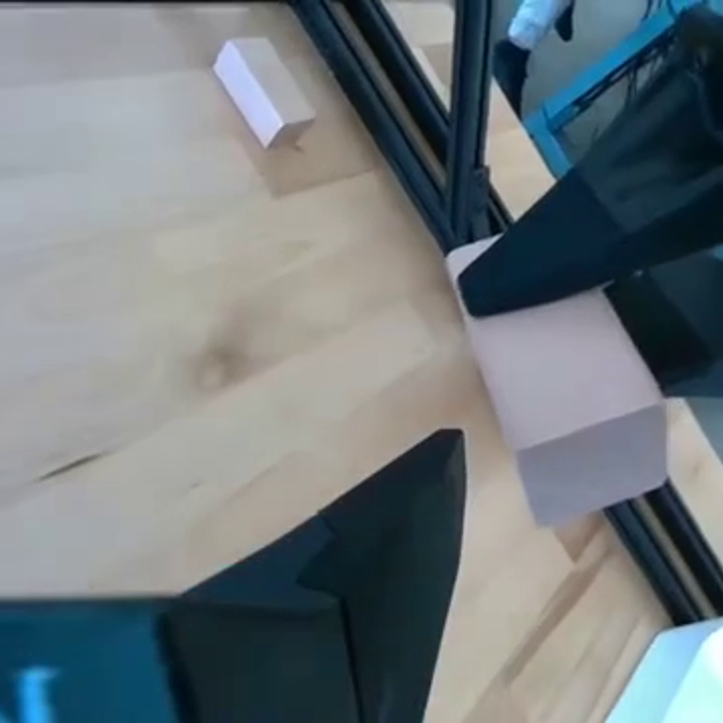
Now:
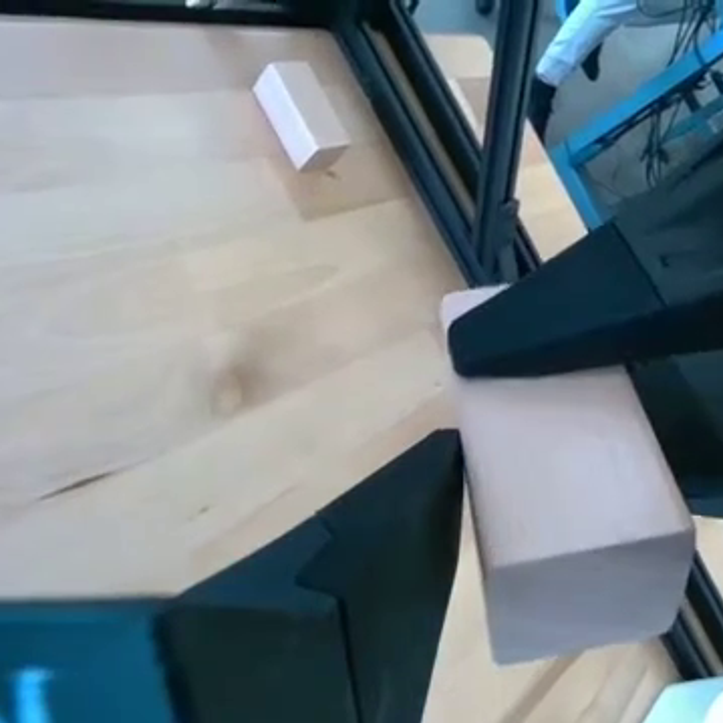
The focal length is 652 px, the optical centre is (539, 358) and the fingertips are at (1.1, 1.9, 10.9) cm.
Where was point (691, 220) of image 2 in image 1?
[639, 156]
